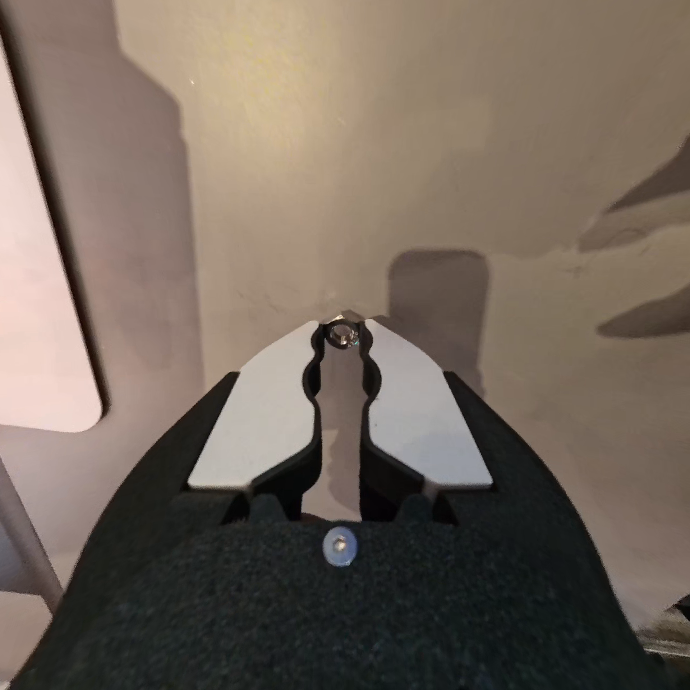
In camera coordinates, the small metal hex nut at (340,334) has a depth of 0.14 m.
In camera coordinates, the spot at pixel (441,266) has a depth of 0.14 m.
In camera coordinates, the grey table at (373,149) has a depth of 0.12 m.
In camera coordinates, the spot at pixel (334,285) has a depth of 0.15 m.
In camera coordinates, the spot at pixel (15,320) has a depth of 0.16 m.
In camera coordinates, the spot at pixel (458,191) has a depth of 0.13 m.
